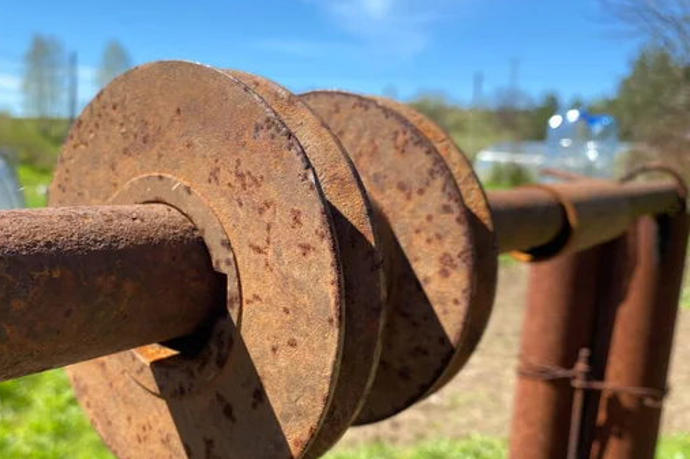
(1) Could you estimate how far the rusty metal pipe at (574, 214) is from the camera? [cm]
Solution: It's 107.0 cm away.
